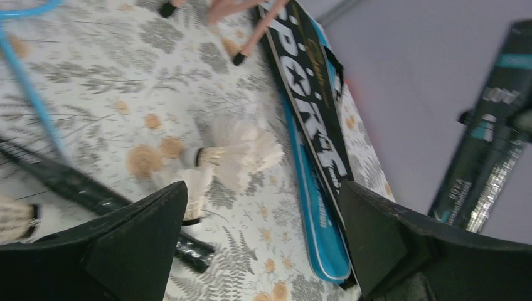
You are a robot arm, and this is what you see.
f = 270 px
> how far is the small white feather shuttlecock at (30,222) in front of gripper along the direction its pointing
Measure in millimeters.
6mm
> Is the tool tip left of the small white feather shuttlecock at (30,222)?
a) No
b) Yes
a)
